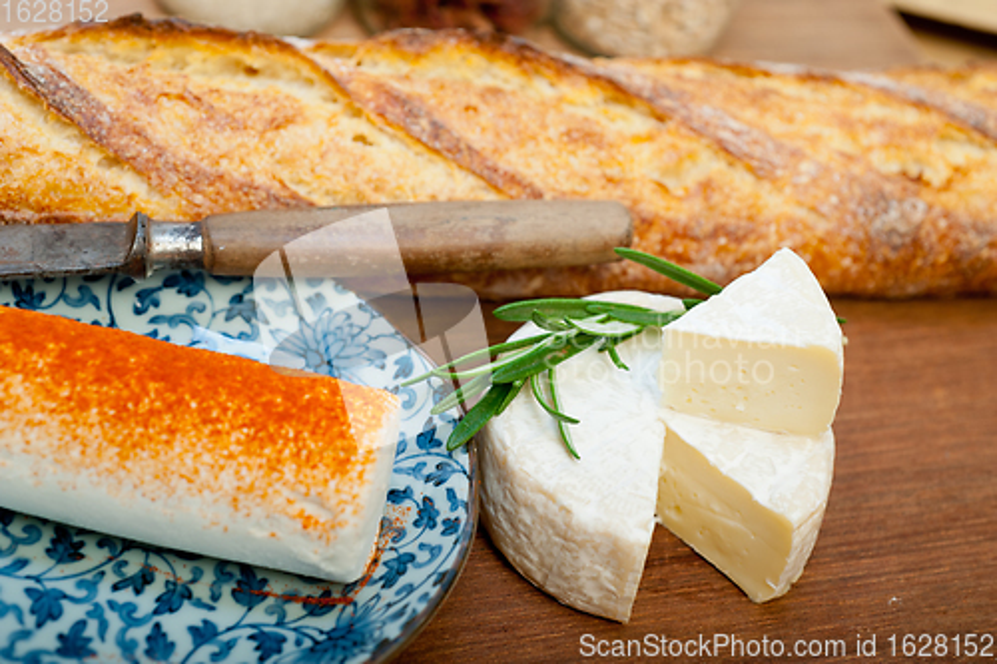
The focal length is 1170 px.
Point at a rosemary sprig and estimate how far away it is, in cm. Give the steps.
Location: (555, 347)
Edges: (435, 411), (698, 276)
Span in the image = √((698 - 435)² + (411 - 276)²) = 296 px
Real span ≈ 7.3 cm
Depth = focal length × real span / span in the image = 1170 × 7.3 / 296 = 28.9 cm
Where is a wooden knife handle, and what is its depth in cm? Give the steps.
Location: (431, 234)
Edges: (204, 242), (631, 230)
Span in the image = √((631 - 204)² + (242 - 230)²) = 427 px
Real span ≈ 11.6 cm
Depth = focal length × real span / span in the image = 1170 × 11.6 / 427 = 31.8 cm
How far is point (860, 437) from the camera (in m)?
0.33
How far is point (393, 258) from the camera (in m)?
0.31
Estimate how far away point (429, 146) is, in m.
0.33
